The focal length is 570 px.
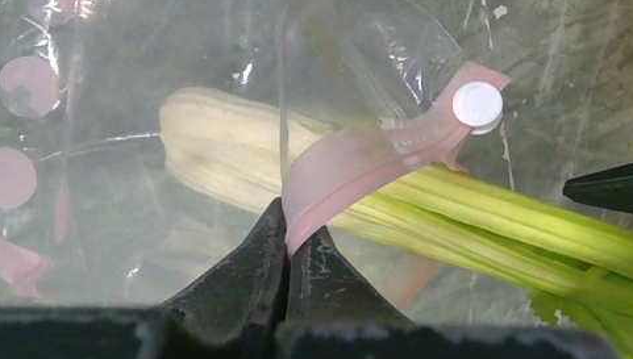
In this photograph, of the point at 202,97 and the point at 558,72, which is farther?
the point at 558,72

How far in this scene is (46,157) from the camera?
1.121ft

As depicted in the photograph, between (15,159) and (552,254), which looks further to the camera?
(15,159)

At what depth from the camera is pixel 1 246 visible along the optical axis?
35.3 centimetres

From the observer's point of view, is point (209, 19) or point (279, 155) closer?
point (279, 155)

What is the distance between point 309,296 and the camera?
86 millimetres

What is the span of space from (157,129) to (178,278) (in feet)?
0.305

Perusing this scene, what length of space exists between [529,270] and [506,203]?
1.26 inches

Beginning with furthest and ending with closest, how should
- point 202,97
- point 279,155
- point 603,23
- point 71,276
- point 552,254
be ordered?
point 71,276 > point 603,23 > point 202,97 > point 279,155 > point 552,254

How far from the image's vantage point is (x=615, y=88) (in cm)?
32.9

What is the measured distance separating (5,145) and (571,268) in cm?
31.8

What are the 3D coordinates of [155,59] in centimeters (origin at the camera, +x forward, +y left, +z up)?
(32.7, 9.3, 7.0)

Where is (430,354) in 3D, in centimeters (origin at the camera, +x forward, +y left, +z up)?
(3.3, -0.7, -1.0)

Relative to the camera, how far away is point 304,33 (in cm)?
32.3

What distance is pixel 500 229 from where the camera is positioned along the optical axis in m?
0.241

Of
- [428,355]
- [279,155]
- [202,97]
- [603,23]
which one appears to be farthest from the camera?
[603,23]

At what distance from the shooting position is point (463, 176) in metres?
0.243

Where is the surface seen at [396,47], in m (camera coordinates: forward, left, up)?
(0.326, -0.047, 0.077)

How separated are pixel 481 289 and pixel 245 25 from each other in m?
0.214

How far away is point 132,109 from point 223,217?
83 mm

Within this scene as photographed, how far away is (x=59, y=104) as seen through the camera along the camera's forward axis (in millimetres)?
335

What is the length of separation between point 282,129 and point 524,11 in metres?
0.162

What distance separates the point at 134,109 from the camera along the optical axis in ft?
1.093
